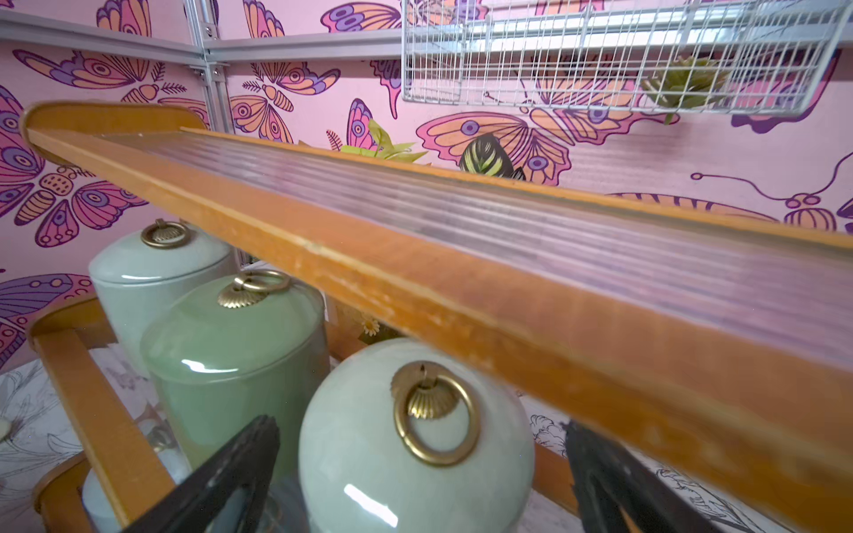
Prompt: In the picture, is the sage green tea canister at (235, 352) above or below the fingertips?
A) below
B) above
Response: B) above

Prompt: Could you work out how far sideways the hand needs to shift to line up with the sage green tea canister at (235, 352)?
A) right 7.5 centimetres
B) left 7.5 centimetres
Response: B) left 7.5 centimetres

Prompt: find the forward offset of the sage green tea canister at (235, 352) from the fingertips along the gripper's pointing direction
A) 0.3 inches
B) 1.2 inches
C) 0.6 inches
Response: B) 1.2 inches

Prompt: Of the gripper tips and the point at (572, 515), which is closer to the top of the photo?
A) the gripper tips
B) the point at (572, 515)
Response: A) the gripper tips

